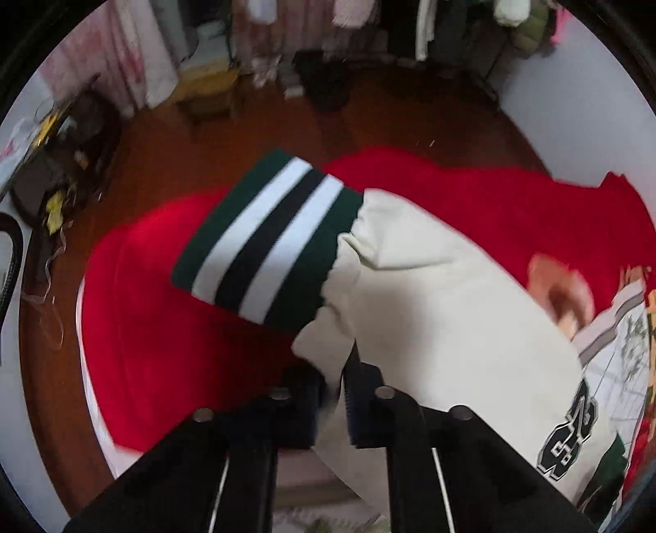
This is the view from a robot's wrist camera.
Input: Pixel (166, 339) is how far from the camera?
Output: Around 4.8 inches.
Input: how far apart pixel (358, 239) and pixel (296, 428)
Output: Best guess: 4.0 inches.
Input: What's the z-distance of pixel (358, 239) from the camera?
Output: Looks like 5.4 inches.
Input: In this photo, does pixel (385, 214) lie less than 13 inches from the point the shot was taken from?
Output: Yes.
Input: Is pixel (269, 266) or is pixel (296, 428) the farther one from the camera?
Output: Pixel (269, 266), I'd say.
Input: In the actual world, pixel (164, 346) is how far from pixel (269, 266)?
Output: Somewhere around 3.2 inches.
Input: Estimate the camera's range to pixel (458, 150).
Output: About 27.2 inches from the camera.
